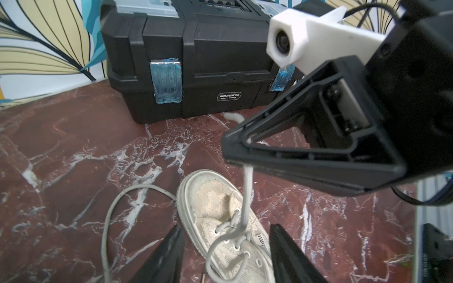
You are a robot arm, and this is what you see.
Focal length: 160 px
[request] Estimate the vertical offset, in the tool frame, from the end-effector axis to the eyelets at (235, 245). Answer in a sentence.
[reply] Move 11.2 cm down.
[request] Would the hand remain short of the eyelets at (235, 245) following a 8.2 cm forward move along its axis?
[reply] No
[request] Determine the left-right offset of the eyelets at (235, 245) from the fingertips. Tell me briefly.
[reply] 1.2 cm right, roughly.
